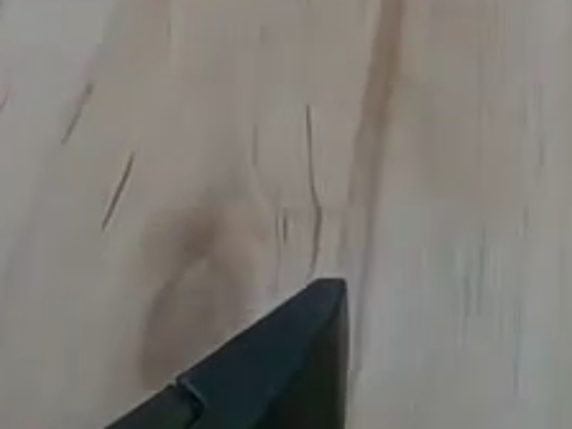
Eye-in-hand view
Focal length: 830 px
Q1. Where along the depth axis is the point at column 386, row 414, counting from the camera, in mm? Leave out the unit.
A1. 150

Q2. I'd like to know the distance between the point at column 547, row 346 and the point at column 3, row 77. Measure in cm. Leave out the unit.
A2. 12.0

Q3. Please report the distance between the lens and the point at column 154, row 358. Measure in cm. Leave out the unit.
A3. 15.4

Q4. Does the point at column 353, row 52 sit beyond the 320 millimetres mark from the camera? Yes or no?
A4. No.

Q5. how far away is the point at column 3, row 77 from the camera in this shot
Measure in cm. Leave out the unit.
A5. 17.6

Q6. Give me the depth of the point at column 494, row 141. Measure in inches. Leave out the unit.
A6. 6.8

